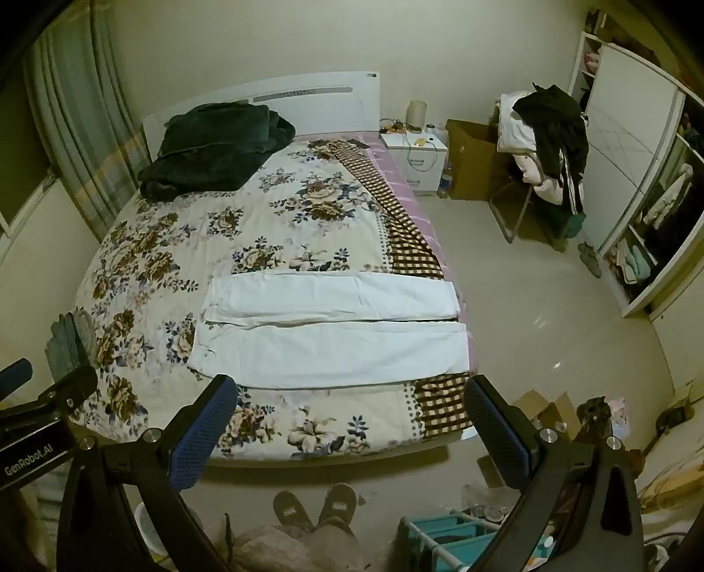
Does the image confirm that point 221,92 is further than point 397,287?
Yes

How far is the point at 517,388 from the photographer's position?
115.6 centimetres

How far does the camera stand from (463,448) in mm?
1005

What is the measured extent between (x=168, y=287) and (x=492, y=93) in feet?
8.606

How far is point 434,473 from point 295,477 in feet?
1.929

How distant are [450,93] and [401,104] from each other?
17.09 inches

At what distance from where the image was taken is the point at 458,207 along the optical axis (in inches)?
78.07

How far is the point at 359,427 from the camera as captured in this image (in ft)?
2.199

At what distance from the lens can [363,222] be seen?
1.063 meters

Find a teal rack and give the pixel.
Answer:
(445, 537)

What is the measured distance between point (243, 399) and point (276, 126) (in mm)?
1640

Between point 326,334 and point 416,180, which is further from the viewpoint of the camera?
point 416,180

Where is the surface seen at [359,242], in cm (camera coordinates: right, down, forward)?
(3.0, -21.0, 99.9)

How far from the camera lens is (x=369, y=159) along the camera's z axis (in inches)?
55.46

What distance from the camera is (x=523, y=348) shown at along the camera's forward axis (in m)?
1.295

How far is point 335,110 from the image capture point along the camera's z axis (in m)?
1.583

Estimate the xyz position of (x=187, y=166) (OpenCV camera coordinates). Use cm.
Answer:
(-90.5, -73.0, 115.5)

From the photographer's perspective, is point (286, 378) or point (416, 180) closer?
point (286, 378)
